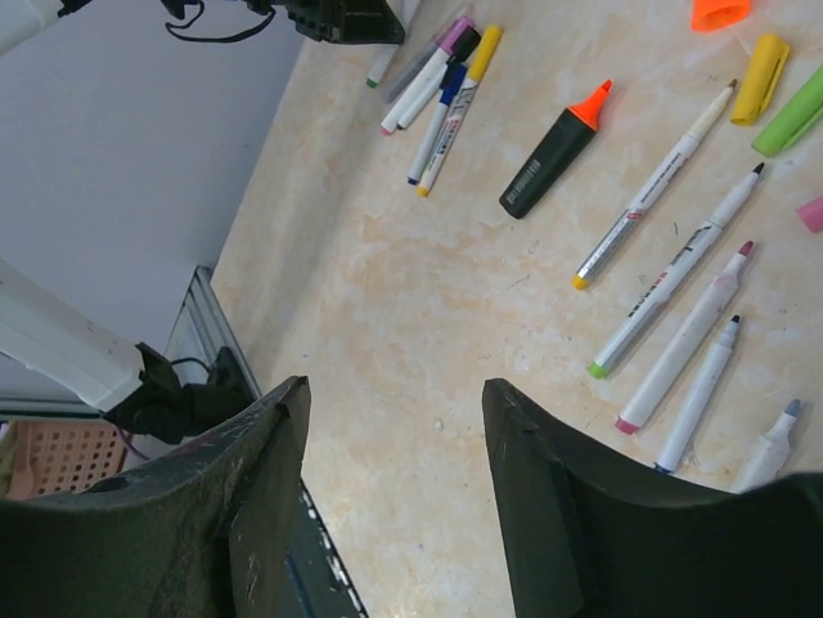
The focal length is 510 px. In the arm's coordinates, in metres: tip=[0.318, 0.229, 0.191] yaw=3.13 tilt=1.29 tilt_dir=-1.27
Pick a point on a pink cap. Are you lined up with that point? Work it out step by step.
Pink cap: at (810, 213)
Spot straight below the gripper: (635, 415)
Gap right in the image: about 0.089 m
Gap up in the image: about 0.084 m
Image right, in the arm's axes = (cos(yaw), sin(yaw)) = (cos(3.13), sin(3.13)) = (-1.000, 0.012)
Image up, in the arm's axes = (-sin(yaw), cos(yaw)) = (-0.012, -1.000)
Move = gap right * image right + gap up * image up = 0.089 * (-1.000, 0.012) + 0.084 * (-0.012, -1.000) = (-0.090, -0.083) m
Goal = tip + move = (0.318, 0.229) + (-0.090, -0.083) = (0.228, 0.146) m
Distance to move = sqrt((-0.090)^2 + (-0.083)^2) = 0.122 m
Lined up (within 0.02 m)? 0.122 >= 0.02, so no
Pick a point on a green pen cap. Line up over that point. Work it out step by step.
Green pen cap: at (795, 119)
Spot straight below the gripper: (635, 415)
Gap right in the image: about 0.092 m
Gap up in the image: about 0.129 m
Image right, in the arm's axes = (cos(yaw), sin(yaw)) = (cos(3.13), sin(3.13)) = (-1.000, 0.012)
Image up, in the arm's axes = (-sin(yaw), cos(yaw)) = (-0.012, -1.000)
Move = gap right * image right + gap up * image up = 0.092 * (-1.000, 0.012) + 0.129 * (-0.012, -1.000) = (-0.094, -0.128) m
Goal = tip + move = (0.318, 0.229) + (-0.094, -0.128) = (0.224, 0.101) m
Distance to move = sqrt((-0.094)^2 + (-0.128)^2) = 0.159 m
Lined up to begin with (within 0.02 m)? 0.159 >= 0.02, so no
